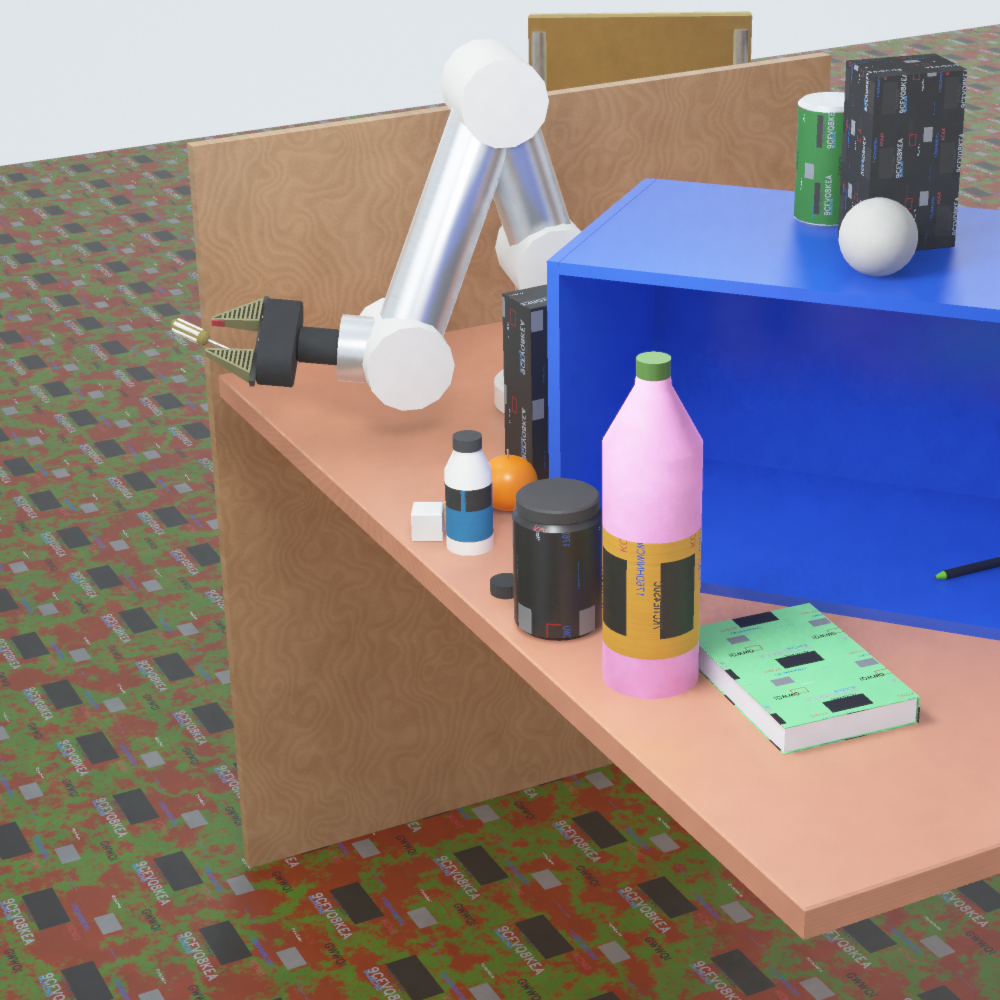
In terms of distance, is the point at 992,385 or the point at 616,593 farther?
the point at 992,385

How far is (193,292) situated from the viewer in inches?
207.11

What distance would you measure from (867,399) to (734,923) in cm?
87.5

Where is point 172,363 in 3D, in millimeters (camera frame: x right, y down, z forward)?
(-730, -304, 4819)

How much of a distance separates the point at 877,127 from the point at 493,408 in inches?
28.59

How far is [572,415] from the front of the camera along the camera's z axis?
215.2 centimetres

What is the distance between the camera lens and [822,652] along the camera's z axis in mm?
1964

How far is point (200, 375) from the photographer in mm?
4747

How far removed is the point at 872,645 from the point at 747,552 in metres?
0.205

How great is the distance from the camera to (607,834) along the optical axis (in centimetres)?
306.6

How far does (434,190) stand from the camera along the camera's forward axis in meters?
2.414

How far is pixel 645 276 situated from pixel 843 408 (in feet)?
1.293

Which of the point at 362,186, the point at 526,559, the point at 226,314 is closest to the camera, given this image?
the point at 526,559

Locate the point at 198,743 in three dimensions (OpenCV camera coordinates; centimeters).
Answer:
(-46.2, 37.3, 331.6)

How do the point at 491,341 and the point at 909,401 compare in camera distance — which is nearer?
the point at 909,401

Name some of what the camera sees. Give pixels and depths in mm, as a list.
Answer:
- screwdriver [192,332]: 2457 mm
- bottle [651,539]: 1881 mm

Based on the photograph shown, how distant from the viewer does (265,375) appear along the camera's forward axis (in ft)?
7.969

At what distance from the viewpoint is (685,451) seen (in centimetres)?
185.9
